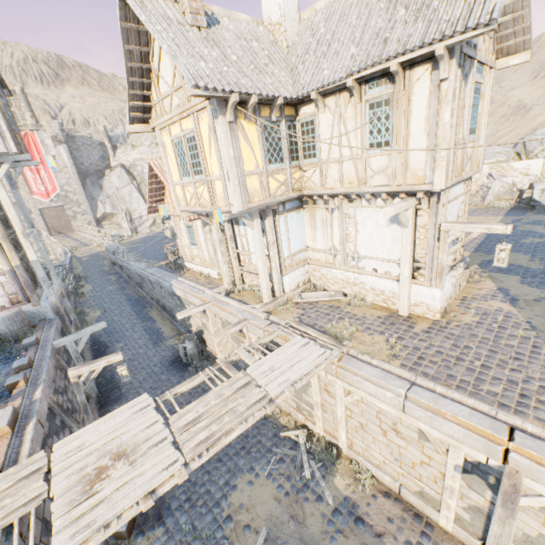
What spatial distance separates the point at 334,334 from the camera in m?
8.34

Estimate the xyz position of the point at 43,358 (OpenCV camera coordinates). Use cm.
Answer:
(-801, 302, 952)

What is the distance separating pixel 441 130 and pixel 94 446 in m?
10.5

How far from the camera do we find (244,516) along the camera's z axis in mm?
7184

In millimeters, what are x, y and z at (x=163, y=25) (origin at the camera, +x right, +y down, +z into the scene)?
(-2797, -6372, 7020)

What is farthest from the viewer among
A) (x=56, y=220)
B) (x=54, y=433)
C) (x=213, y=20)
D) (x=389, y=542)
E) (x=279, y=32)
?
(x=56, y=220)

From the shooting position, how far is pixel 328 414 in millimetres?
8383

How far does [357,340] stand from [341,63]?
7.78m

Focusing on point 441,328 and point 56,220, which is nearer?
point 441,328

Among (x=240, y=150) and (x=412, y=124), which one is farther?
(x=240, y=150)

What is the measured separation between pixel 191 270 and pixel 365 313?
34.2 feet

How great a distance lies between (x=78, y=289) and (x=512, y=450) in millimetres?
24277

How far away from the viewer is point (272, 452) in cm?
868

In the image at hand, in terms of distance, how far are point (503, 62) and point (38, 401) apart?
1671cm

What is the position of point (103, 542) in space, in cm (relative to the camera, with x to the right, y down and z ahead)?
(-421, 671, 678)

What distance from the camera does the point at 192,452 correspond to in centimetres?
522

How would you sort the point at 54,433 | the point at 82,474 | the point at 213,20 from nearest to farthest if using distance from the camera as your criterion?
the point at 82,474, the point at 54,433, the point at 213,20

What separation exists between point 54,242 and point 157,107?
2737 centimetres

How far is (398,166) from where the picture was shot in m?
7.40

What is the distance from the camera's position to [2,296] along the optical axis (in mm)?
11562

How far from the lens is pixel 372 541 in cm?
638

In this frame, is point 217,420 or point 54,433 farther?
point 54,433

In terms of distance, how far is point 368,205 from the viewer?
900 cm
